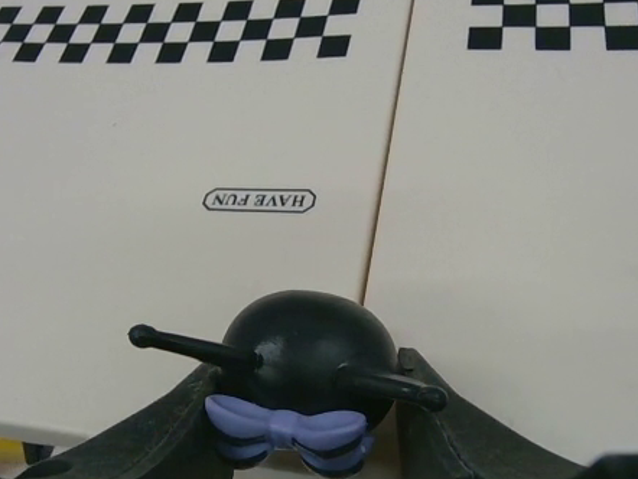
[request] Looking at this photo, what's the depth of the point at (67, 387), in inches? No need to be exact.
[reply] The point at (67, 387) is at a depth of 7 inches.
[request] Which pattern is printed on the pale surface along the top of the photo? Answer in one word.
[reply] Checkerboard
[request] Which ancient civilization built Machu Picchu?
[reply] The Inca
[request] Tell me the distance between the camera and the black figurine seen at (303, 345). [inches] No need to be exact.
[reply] From the lens, the black figurine seen at (303, 345) is about 5 inches away.
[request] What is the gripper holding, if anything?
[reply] It is holding a round black toy with two stalks and a purple bow.
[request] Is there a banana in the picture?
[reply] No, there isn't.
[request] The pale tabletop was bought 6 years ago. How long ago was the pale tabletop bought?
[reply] 6 years ago
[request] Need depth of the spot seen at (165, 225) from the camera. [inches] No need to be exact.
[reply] Looking through the camera, the spot seen at (165, 225) is about 8 inches away.
